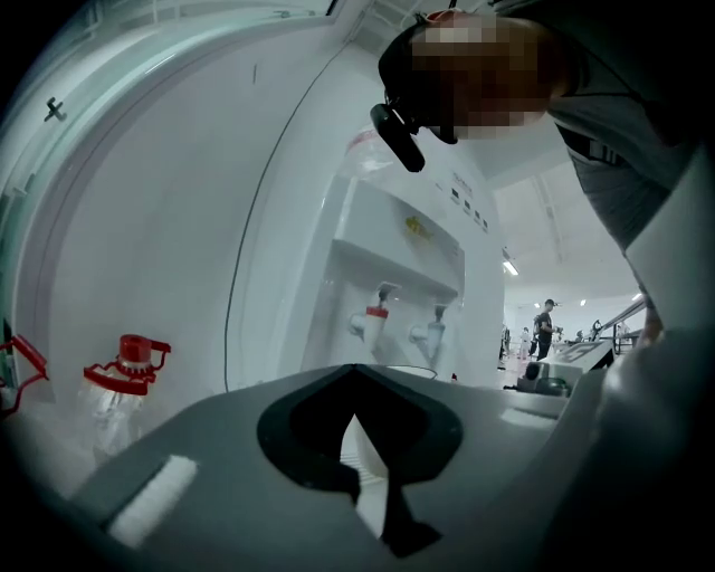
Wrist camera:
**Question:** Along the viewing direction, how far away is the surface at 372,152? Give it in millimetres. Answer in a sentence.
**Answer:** The surface at 372,152 sits 316 mm from the camera.

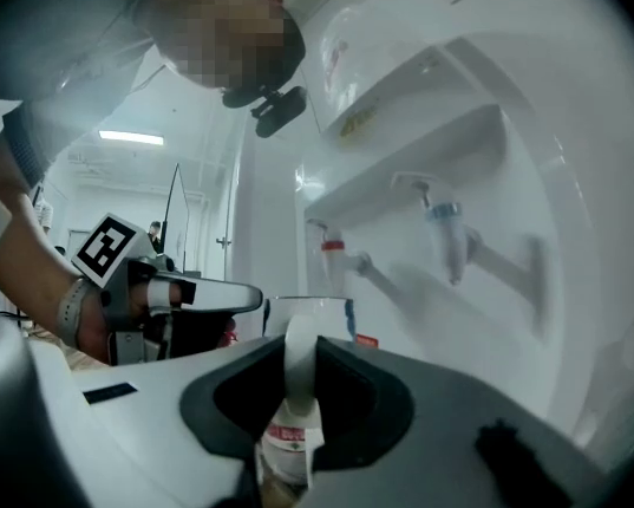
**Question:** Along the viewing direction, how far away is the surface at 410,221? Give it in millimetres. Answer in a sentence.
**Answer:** The surface at 410,221 sits 162 mm from the camera.

